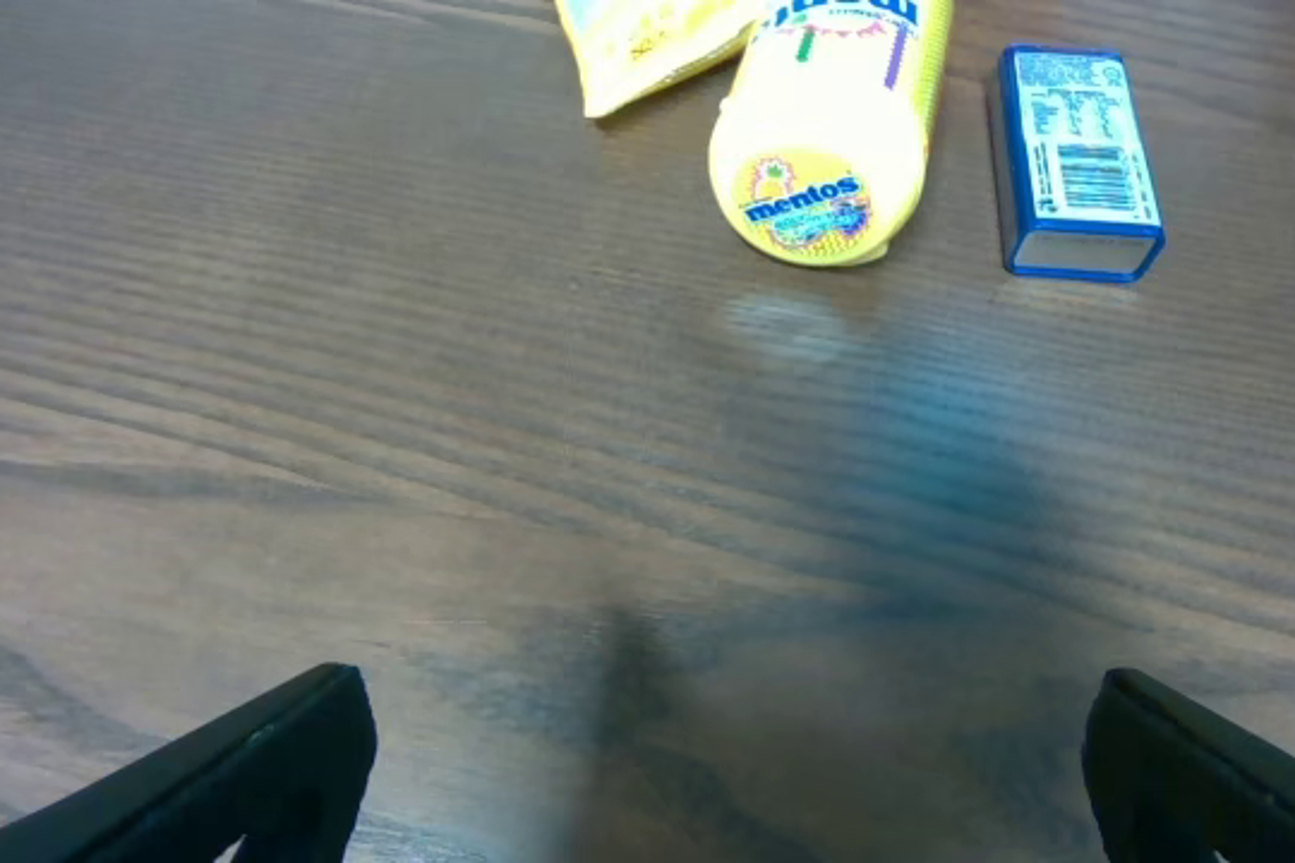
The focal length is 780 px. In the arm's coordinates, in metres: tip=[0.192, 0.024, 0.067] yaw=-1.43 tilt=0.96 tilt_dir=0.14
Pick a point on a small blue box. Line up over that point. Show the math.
Small blue box: at (1082, 224)
Where the gripper would land: (713, 774)
Error right in the picture: about 0.098 m
Error up in the picture: about 0.136 m
Picture right, in the arm's axes = (cos(yaw), sin(yaw)) = (cos(-1.43), sin(-1.43)) = (0.140, -0.990)
Picture up, in the arm's axes = (-sin(yaw), cos(yaw)) = (0.990, 0.140)
Move = error right * picture right + error up * picture up = 0.098 * (0.140, -0.990) + 0.136 * (0.990, 0.140) = (0.148, -0.078) m
Target = tip + move = (0.192, 0.024) + (0.148, -0.078) = (0.340, -0.054) m
Length of the move = sqrt(0.148^2 + (-0.078)^2) = 0.167 m
Lined up before the move (within 0.02 m)? 0.167 >= 0.02, so no
